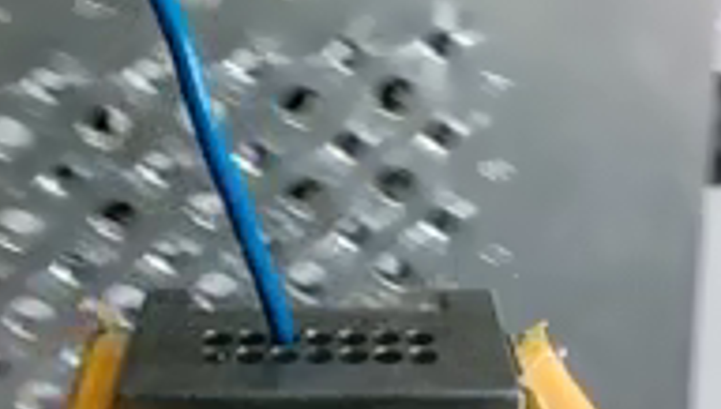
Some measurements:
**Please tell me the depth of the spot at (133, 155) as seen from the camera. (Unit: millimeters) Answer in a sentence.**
The spot at (133, 155) appears at a camera distance of 229 millimeters.

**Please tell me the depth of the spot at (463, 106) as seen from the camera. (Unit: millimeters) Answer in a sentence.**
The spot at (463, 106) appears at a camera distance of 240 millimeters.

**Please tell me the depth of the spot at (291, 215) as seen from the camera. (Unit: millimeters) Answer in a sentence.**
The spot at (291, 215) appears at a camera distance of 240 millimeters.

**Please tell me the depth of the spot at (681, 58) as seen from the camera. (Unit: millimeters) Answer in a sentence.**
The spot at (681, 58) appears at a camera distance of 248 millimeters.

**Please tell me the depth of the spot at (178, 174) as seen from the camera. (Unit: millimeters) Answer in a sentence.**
The spot at (178, 174) appears at a camera distance of 232 millimeters.

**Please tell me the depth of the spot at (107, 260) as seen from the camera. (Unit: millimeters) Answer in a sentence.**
The spot at (107, 260) appears at a camera distance of 234 millimeters.

